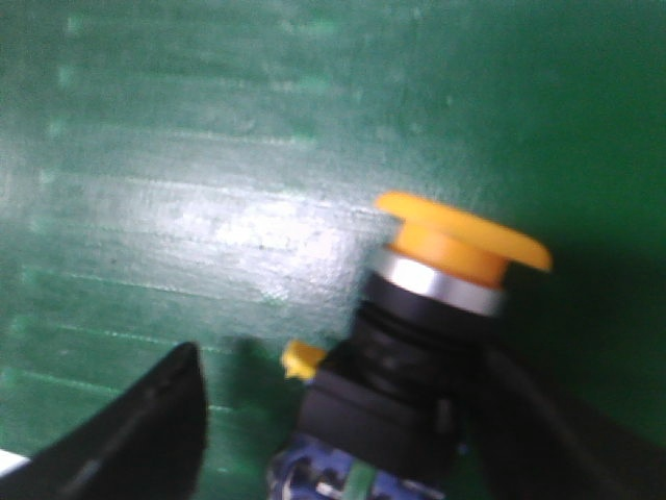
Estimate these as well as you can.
What margin of depth does pixel (81, 347) have over pixel (190, 343) in centimeters? Digits only.
Answer: 3.2
Say the depth of pixel (430, 336). I need it in centimeters. Digits only.
Answer: 10.0
What depth does the camera see pixel (191, 167) at in centimeters? Digits only.
Answer: 14.5
is the camera less than 32 cm away from pixel (406, 170)
(Y/N)
Answer: Y.
